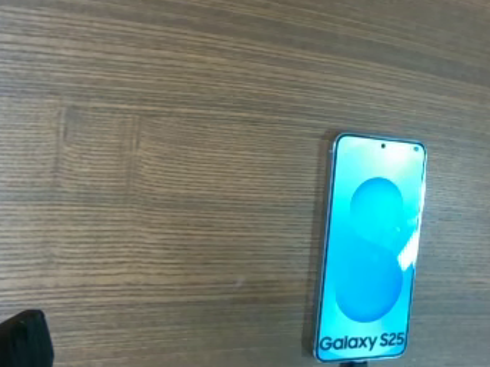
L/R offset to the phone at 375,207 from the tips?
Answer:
That's 62 millimeters right.
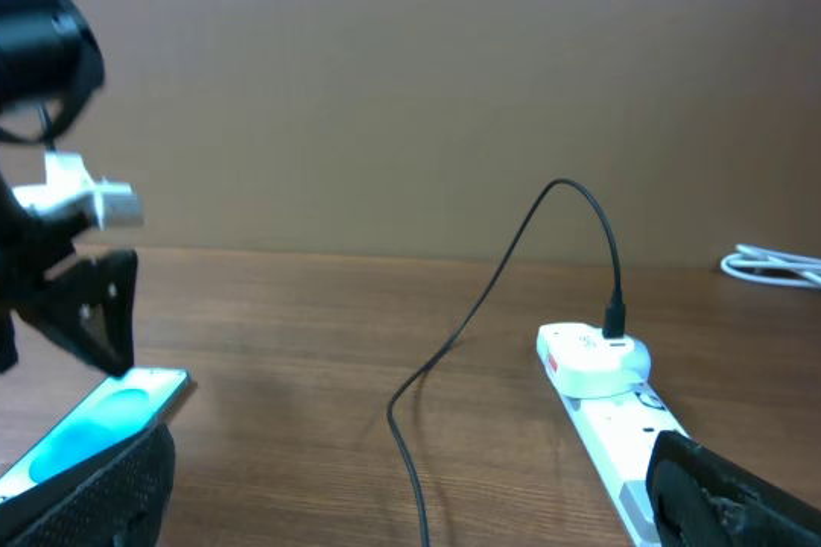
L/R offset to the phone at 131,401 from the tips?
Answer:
That's 218 millimeters left.
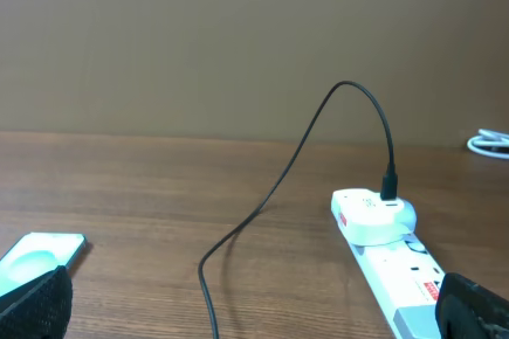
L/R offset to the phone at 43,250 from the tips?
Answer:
That's 209 millimeters left.
